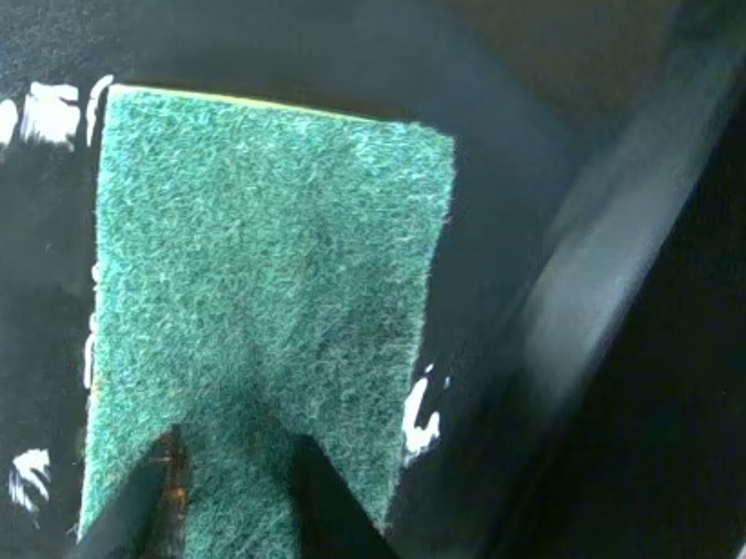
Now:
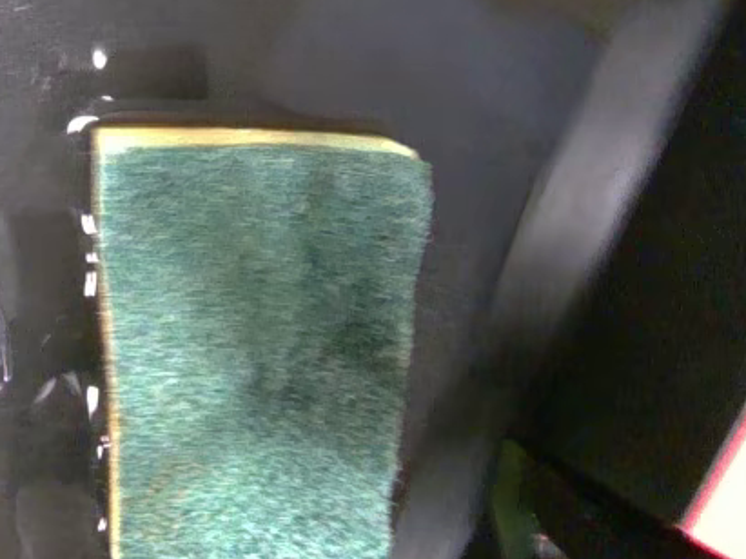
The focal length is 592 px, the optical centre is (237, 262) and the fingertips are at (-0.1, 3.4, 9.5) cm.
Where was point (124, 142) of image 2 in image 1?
[134, 89]
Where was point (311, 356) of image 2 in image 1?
[309, 341]
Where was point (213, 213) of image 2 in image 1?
[217, 170]
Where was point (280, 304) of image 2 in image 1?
[283, 280]
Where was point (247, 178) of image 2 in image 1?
[257, 139]
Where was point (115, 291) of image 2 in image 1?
[106, 238]
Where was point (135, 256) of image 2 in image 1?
[130, 204]
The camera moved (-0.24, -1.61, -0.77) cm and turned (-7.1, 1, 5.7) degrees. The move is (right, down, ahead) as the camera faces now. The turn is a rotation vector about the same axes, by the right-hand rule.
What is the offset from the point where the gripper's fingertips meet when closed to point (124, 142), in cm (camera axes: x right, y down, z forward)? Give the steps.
In image 1: (134, 89)
Lens distortion: small
Corrected for the turn = (134, 89) rotated by (7.1, -1, -5.7) degrees = (97, 18)
Shift in y = 18 - 142 = -124 px
Pixels from centre = 18 - 262 = -244 px
Depth = (focal length * move down - pixels from centre * move ahead) / shift = (592 * (-1.61) - (-244) * (-0.77)) / (-124) = (-953.12 - 187.88) / (-124) = -1141 / (-124) = 9.2 cm
Right of the camera = (x - centre x) * depth / focal length = (124 - 237) * 9.2 / 592 = -1.8 cm
Down from the camera = (y - centre y) * depth / focal length = (142 - 262) * 9.2 / 592 = -1.9 cm
From the fingertips = (right, down, depth) - fingertips = (-1.8, -1.9, 9.2) - (-0.1, 3.4, 9.5) = (-1.7, -5.3, -0.3) cm
Would the fingertips close on that exact spot? no
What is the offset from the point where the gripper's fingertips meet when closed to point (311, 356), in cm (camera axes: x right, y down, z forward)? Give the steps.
In image 1: (309, 341)
Lens distortion: small
Corrected for the turn = (309, 341) rotated by (7.1, -1, -5.7) degrees = (302, 260)
Shift in y = 260 - 356 = -96 px
Pixels from centre = 260 - 262 = -2 px
Depth = (focal length * move down - pixels from centre * move ahead) / shift = (592 * (-1.61) - (-2) * (-0.77)) / (-96) = (-953.12 - 1.54) / (-96) = -954.66 / (-96) = 9.9 cm
Right of the camera = (x - centre x) * depth / focal length = (311 - 237) * 9.9 / 592 = 1.2 cm
Down from the camera = (y - centre y) * depth / focal length = (356 - 262) * 9.9 / 592 = 1.6 cm
From the fingertips = (right, down, depth) - fingertips = (1.2, 1.6, 9.9) - (-0.1, 3.4, 9.5) = (1.3, -1.8, 0.4) cm
Would the fingertips close on that exact spot? maybe
